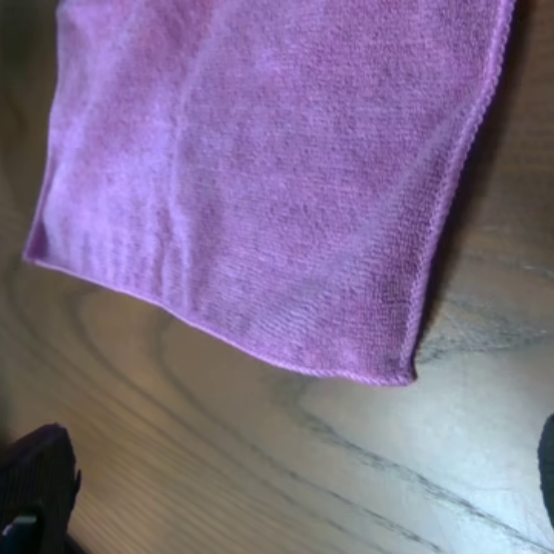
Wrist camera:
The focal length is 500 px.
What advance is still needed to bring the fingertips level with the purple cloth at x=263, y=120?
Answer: ~0.143 m
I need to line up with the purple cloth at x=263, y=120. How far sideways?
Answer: left 0.014 m
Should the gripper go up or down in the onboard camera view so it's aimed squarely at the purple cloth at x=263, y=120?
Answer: up
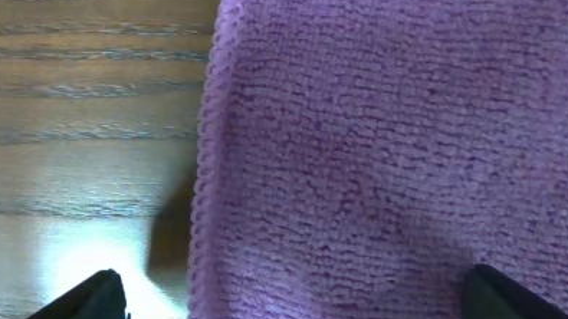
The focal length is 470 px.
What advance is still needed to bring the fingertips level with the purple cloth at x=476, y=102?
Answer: ~0.012 m
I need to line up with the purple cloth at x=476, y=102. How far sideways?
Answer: right 0.037 m
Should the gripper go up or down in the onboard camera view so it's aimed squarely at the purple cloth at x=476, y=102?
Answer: up
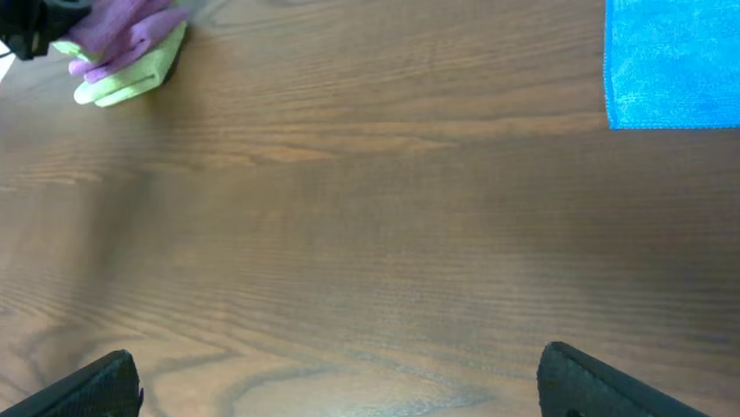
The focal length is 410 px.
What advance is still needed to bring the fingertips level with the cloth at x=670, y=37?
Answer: ~0.230 m
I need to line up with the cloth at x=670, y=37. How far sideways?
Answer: right 0.226 m
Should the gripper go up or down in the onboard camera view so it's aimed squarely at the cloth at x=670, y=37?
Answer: up
